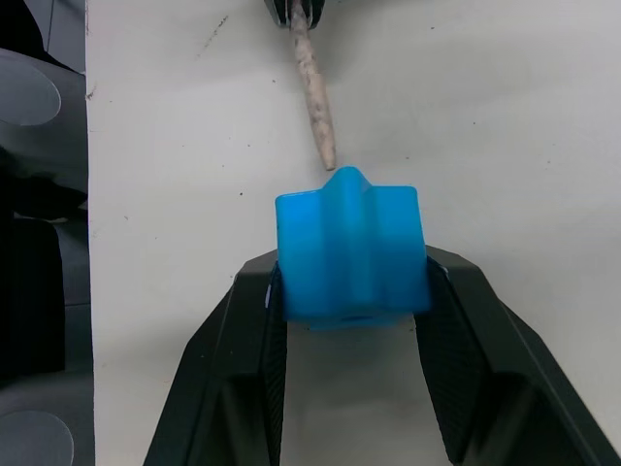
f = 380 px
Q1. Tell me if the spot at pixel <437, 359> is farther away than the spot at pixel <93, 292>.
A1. No

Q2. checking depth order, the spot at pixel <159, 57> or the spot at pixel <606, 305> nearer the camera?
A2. spot at pixel <606, 305>

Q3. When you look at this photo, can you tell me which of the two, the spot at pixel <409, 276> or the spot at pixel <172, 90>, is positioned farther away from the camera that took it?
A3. spot at pixel <172, 90>

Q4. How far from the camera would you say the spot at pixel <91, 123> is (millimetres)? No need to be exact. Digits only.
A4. 116

